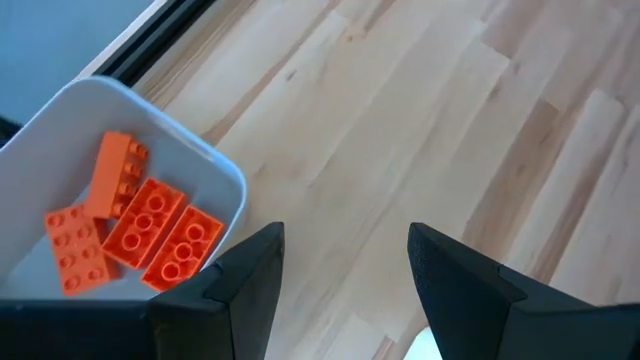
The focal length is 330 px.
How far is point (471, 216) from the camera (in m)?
0.297
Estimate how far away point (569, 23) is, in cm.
35.2
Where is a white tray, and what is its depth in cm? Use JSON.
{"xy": [47, 155], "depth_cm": 23.2}
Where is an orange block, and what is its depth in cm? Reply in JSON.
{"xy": [121, 163], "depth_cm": 24.7}
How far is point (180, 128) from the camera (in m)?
0.214
